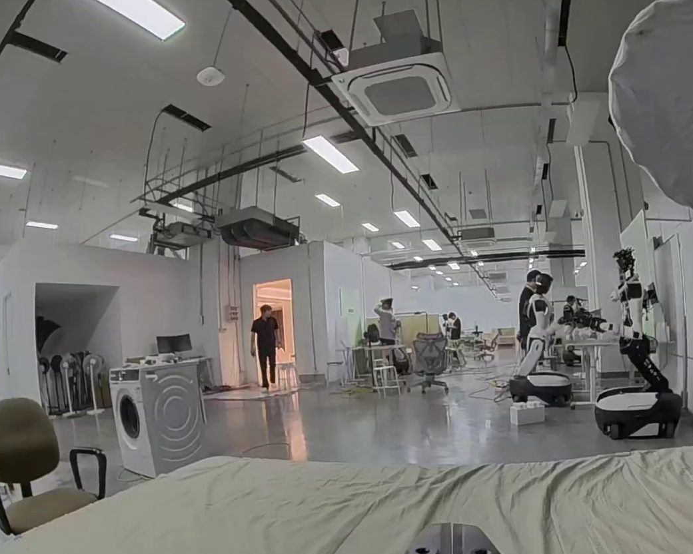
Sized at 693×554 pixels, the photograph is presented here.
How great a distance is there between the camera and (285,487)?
3.427 ft

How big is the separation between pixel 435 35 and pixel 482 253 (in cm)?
452.9

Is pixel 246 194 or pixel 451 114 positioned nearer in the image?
pixel 451 114

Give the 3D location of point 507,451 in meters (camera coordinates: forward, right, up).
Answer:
(2.410, 1.170, -1.286)

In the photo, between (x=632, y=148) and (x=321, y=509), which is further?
(x=632, y=148)

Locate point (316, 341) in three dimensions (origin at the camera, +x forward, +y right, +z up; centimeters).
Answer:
(772.7, -63.8, -129.7)

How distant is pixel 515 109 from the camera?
6.350m

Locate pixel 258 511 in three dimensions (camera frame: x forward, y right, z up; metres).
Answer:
(0.881, -0.274, -0.600)

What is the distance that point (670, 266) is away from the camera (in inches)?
113.32

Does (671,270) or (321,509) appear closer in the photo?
(321,509)

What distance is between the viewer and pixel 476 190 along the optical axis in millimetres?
8278

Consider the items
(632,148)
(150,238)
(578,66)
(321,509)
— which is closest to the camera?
(321,509)

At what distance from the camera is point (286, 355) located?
8.191 metres

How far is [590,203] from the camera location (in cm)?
535.7

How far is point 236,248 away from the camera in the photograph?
8864 mm

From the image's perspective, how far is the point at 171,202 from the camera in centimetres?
750.5

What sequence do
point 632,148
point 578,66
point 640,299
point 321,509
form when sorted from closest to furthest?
point 321,509
point 632,148
point 640,299
point 578,66

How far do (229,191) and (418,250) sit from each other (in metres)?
4.441

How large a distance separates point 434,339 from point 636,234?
314.6 cm

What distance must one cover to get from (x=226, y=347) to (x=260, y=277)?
169.1 centimetres

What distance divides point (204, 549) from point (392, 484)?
0.567 m

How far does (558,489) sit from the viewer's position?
2.450 ft

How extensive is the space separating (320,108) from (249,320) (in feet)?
15.249
